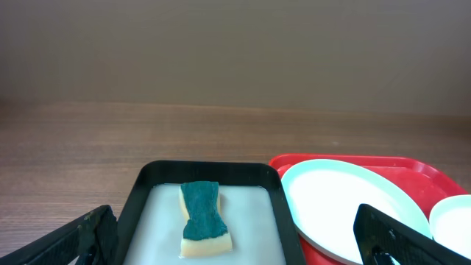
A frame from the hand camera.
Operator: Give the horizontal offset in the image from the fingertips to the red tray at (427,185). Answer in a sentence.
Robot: The sideways correction needed to align the end effector with the red tray is 0.319 meters to the right.
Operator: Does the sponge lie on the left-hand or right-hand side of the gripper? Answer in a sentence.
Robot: In this image, the sponge sits on the gripper's left.
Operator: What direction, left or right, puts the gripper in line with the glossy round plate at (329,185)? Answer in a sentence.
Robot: Relative to the gripper, the glossy round plate at (329,185) is on the right.
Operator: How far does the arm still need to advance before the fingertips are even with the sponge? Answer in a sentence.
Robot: Counting only the direction the gripper points, the sponge is ahead of the jaw tips by 0.103 meters.
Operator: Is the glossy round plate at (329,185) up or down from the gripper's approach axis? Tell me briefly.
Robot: It's down.
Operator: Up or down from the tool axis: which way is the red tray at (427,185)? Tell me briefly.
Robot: The gripper should go down.
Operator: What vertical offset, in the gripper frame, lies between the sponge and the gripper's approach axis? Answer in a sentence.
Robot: In the wrist view, the vertical jog that puts the tool tip in line with the sponge is 0.140 meters down.
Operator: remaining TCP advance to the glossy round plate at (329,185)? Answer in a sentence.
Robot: Along the gripper's pointing direction, the glossy round plate at (329,185) lies ahead of the fingertips by 0.230 meters.
